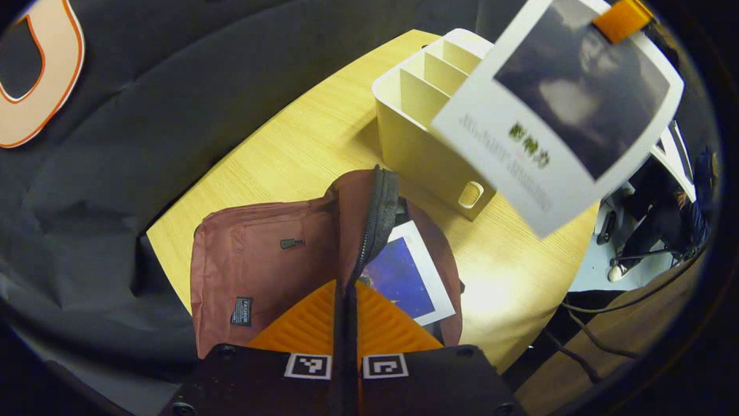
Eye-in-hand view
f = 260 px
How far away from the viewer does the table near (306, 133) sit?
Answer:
0.536 m
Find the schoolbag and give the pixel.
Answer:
(275, 263)
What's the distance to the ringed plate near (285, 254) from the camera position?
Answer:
no ringed plate visible
